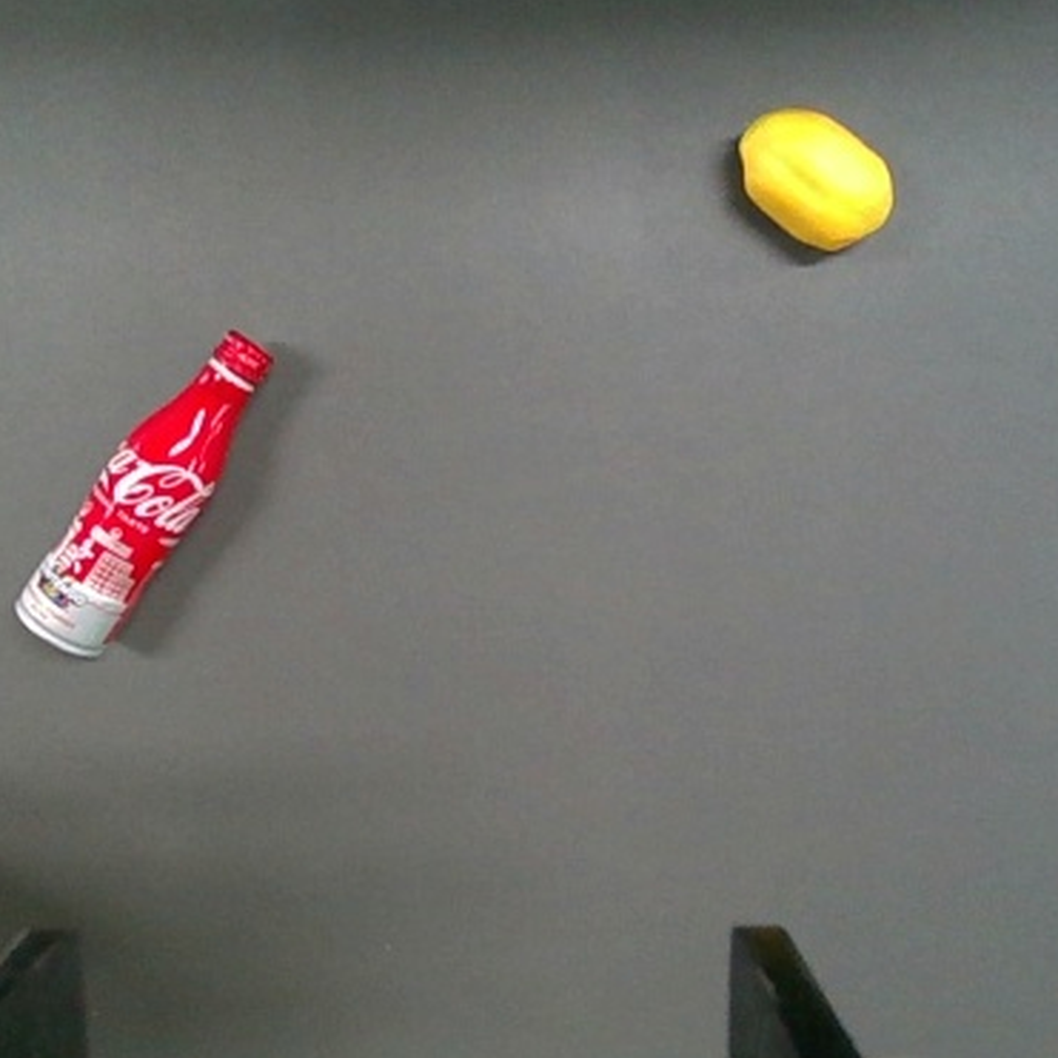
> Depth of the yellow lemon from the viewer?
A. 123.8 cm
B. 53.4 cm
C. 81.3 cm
B.
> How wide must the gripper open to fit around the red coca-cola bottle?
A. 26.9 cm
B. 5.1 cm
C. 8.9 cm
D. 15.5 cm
B.
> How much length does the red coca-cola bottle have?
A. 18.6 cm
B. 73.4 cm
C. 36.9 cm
A.
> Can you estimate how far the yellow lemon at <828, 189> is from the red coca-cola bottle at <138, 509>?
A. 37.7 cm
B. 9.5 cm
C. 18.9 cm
A.
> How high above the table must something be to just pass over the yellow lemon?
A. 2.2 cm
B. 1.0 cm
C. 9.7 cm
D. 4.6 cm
D.
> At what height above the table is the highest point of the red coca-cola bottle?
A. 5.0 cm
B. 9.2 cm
A.
